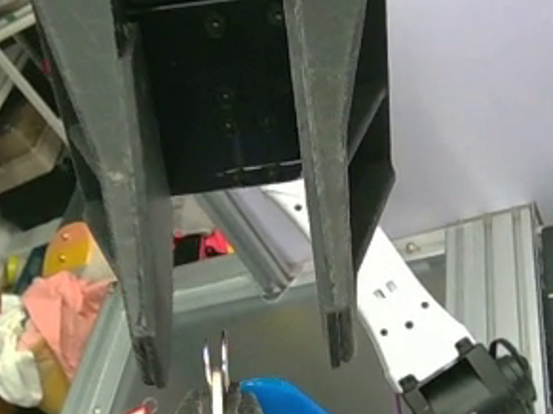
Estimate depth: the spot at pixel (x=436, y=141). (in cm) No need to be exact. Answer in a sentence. Looking through the camera, the spot at pixel (x=436, y=141) is about 76 centimeters away.
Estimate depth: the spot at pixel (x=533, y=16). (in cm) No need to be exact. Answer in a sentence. Looking through the camera, the spot at pixel (x=533, y=16) is about 65 centimeters away.
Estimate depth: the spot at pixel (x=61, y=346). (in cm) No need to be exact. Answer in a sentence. Looking through the camera, the spot at pixel (x=61, y=346) is about 197 centimeters away.
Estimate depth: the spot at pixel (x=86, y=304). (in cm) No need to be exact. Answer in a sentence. Looking through the camera, the spot at pixel (x=86, y=304) is about 207 centimeters away.
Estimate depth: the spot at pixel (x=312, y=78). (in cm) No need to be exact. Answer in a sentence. Looking through the camera, the spot at pixel (x=312, y=78) is about 15 centimeters away.
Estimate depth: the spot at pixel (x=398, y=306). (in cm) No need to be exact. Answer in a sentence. Looking through the camera, the spot at pixel (x=398, y=306) is about 53 centimeters away.
